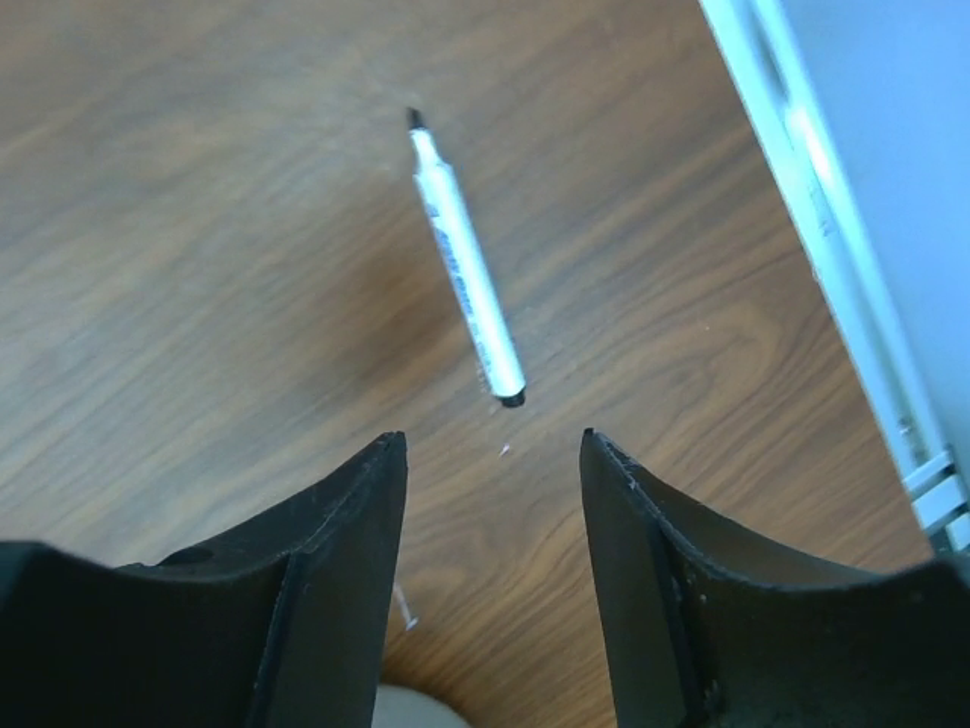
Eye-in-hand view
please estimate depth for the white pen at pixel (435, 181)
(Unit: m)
0.20 metres

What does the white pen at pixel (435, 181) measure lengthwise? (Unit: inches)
4 inches

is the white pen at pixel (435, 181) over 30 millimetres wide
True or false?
False

